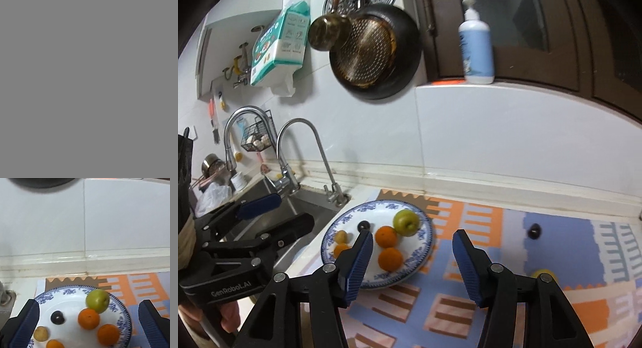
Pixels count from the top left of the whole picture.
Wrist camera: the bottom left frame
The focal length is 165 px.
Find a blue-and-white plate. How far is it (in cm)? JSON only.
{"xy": [118, 315], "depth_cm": 31.3}
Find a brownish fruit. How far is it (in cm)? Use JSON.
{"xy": [40, 333], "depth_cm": 26.4}
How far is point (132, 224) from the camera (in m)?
0.408
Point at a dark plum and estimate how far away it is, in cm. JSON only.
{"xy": [57, 316], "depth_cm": 29.7}
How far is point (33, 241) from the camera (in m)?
0.405
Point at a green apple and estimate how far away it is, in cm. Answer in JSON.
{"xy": [97, 301], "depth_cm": 31.0}
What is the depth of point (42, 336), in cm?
26.4
